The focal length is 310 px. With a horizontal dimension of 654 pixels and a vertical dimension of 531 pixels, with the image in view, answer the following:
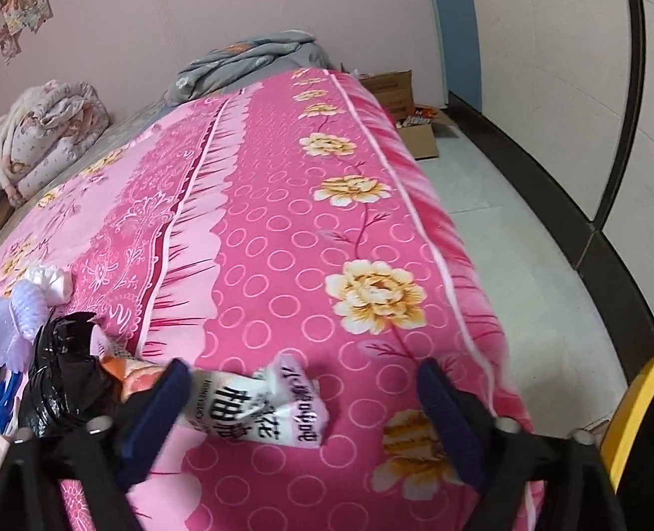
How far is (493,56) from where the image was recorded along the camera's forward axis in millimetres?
819

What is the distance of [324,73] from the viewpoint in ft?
1.693

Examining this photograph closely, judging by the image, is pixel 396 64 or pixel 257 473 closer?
pixel 257 473

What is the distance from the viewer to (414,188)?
23.9cm

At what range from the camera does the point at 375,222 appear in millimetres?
191

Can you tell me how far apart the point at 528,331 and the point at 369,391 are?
77.5 centimetres

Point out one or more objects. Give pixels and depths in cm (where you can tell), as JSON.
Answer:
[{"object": "black plastic bag", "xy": [59, 372], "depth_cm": 10.4}, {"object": "yellow-rimmed bin", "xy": [642, 401]}]

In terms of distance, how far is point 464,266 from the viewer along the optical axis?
196mm

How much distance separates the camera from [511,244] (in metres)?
0.875

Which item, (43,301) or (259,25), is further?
(259,25)

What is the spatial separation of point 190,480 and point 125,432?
0.058 meters

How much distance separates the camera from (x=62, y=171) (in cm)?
96.6

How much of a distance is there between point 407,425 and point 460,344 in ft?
0.172

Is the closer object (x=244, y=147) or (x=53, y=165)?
(x=244, y=147)

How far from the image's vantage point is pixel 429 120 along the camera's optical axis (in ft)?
4.015

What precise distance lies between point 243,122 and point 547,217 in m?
1.005

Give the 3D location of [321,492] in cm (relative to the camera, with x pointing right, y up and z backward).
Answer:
(0.0, -8.4, -9.1)

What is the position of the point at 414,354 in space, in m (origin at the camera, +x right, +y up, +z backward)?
(0.040, -0.040, -0.131)
